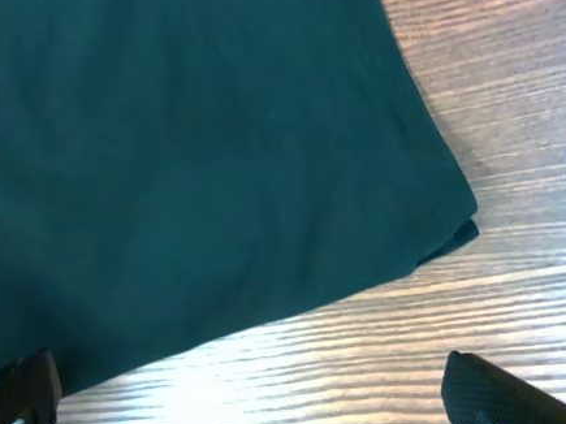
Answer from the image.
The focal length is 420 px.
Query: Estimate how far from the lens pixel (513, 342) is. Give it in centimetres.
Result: Approximately 22.0 cm.
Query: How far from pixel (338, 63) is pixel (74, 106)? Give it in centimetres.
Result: Approximately 15.9 cm.
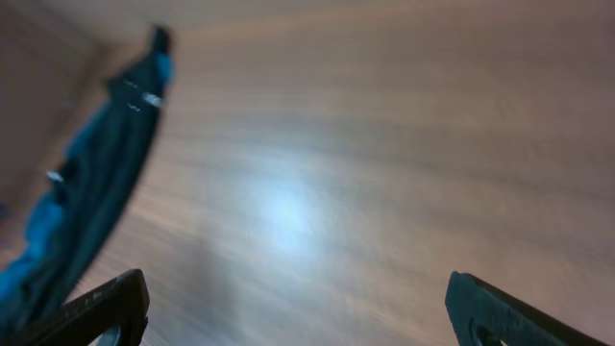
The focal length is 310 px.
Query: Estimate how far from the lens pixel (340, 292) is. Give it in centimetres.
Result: Approximately 30.5 cm.
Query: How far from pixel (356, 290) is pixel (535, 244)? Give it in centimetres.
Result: Approximately 15.5 cm.
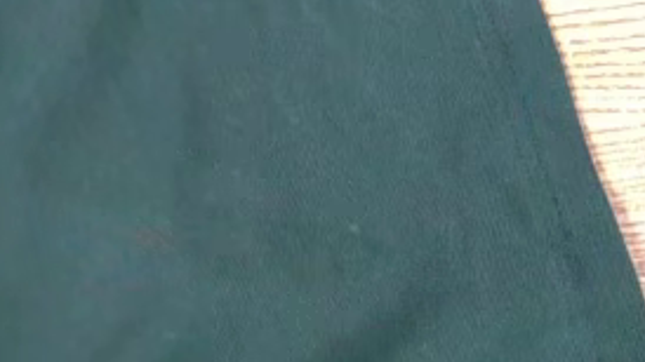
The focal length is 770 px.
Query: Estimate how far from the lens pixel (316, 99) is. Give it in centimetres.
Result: Approximately 24.6 cm.
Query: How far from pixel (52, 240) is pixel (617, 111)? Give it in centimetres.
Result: Approximately 18.5 cm.
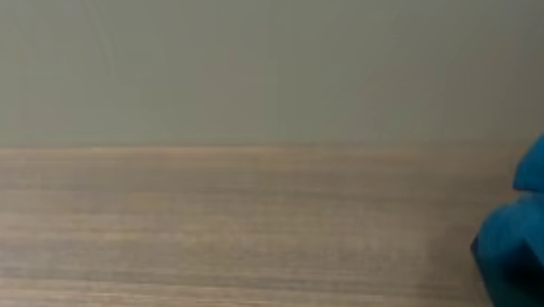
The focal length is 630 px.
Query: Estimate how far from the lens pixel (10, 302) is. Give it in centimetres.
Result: Approximately 40.5 cm.
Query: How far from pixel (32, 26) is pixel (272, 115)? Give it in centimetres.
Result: Approximately 24.7 cm.
